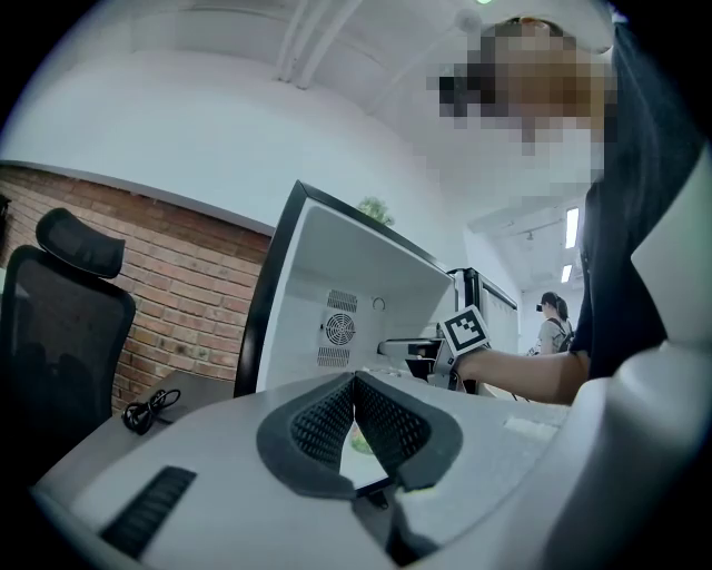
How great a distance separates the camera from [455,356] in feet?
0.751

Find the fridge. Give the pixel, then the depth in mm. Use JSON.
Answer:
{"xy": [312, 284], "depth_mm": 416}

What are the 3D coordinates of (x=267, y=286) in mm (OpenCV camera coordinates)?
(-94, 2, 168)

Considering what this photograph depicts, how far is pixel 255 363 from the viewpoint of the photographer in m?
0.147

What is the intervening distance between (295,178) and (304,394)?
1000 mm

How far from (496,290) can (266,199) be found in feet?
3.243

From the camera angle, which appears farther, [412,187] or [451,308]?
[412,187]

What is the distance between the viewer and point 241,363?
0.460ft

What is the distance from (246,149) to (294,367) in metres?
1.068

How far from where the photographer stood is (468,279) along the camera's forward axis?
365mm

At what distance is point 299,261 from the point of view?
360 mm

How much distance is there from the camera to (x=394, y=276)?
39.3 cm

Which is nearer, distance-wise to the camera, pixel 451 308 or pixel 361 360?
pixel 451 308

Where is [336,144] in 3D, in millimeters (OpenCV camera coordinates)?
(-138, -1015, 1004)

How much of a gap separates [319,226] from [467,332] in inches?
11.35

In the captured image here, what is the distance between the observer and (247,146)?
26.26 inches

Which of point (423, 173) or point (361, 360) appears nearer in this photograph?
point (361, 360)

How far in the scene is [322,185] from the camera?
876 millimetres
